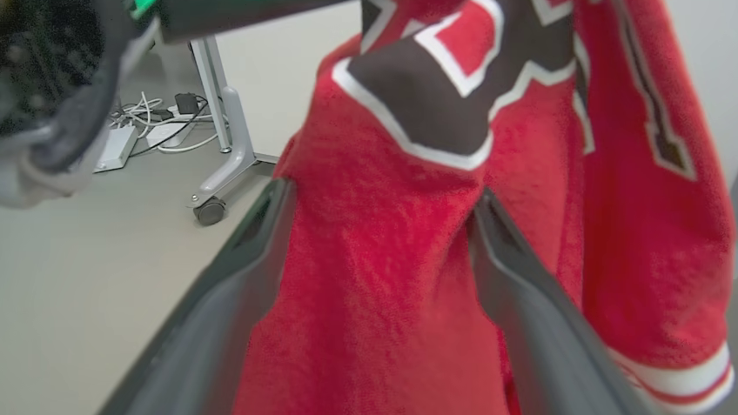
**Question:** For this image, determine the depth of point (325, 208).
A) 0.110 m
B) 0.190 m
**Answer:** A) 0.110 m

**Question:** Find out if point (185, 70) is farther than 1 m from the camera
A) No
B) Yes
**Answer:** B) Yes

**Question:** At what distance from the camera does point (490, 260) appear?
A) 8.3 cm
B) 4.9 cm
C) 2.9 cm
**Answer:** A) 8.3 cm

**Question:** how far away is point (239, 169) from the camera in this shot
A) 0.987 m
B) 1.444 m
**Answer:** A) 0.987 m

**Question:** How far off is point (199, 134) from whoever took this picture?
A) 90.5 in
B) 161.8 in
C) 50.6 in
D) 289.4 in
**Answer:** C) 50.6 in

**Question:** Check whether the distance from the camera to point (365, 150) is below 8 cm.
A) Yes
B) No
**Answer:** B) No

